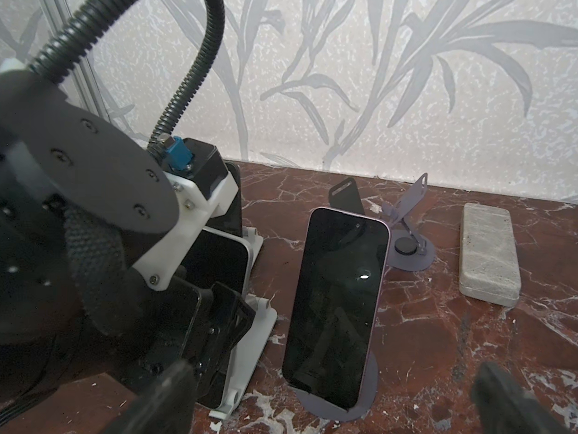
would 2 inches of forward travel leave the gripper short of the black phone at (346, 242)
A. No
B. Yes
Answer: B
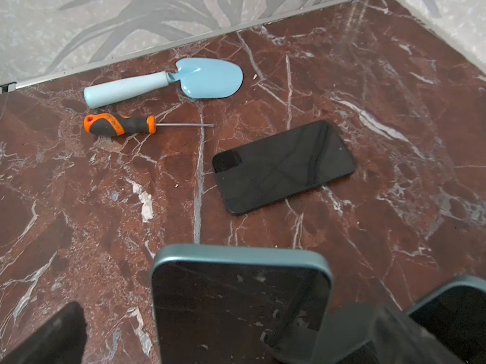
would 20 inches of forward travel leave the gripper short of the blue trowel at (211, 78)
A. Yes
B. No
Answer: B
